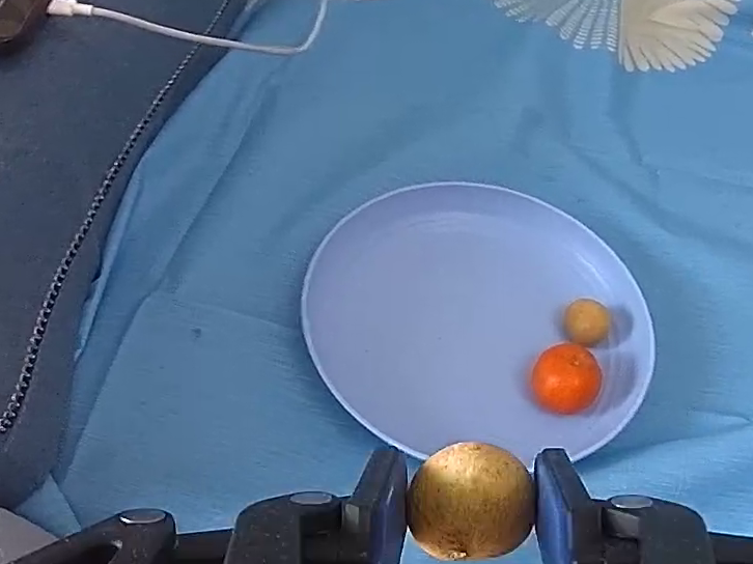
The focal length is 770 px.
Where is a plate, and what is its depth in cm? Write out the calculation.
Location: (414, 311)
Endpoints: (300, 312), (653, 333)
Size in the image = sqrt((653 - 300)^2 + (333 - 312)^2) = 354 px
Real size: about 19.5 cm
Distance = focal length * real size / size in the image = 770 * 19.5 / 354 = 42.4 cm
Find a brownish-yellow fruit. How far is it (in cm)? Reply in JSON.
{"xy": [471, 500], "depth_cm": 13.1}
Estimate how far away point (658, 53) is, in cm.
64.1
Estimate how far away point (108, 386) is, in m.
0.365
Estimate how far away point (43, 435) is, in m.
0.319
